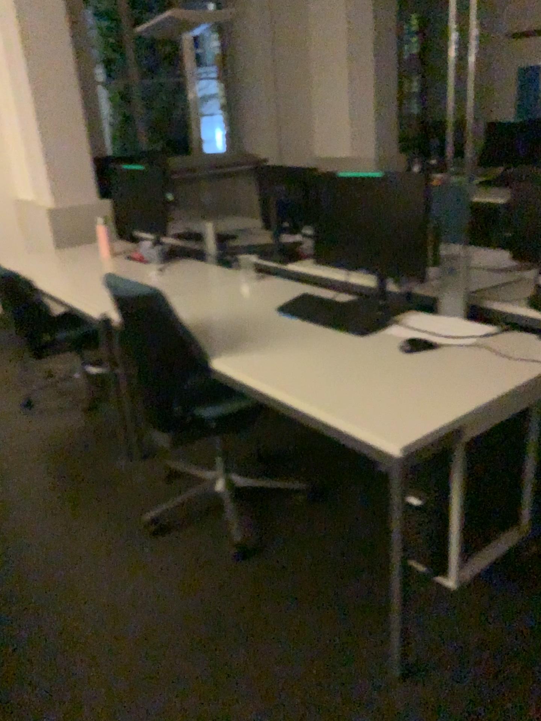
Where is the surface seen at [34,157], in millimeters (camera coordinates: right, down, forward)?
(-1610, -1333, 4152)

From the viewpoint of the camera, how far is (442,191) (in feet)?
10.9

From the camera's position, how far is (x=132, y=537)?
7.50ft

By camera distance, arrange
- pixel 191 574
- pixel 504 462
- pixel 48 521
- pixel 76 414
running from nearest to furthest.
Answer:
pixel 504 462, pixel 191 574, pixel 48 521, pixel 76 414

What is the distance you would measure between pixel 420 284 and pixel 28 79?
10.5ft

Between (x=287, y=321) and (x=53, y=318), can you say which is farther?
(x=53, y=318)

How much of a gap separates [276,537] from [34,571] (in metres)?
0.87

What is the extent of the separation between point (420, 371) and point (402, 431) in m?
0.35

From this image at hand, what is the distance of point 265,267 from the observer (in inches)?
119

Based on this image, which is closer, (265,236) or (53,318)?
(53,318)

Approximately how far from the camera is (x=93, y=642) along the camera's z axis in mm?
1842

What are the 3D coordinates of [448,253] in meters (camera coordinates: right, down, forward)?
(0.82, -0.45, 2.77)

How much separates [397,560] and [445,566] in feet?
0.47

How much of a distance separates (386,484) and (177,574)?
0.79 meters

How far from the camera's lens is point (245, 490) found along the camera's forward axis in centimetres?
246

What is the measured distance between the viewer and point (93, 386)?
354 centimetres

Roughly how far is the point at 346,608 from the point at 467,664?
38 centimetres

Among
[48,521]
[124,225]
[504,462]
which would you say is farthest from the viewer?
[124,225]

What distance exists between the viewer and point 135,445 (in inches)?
112

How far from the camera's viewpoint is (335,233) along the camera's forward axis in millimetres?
2312

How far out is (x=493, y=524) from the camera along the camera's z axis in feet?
6.08

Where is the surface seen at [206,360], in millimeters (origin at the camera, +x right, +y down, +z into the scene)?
(-207, 26, 1975)
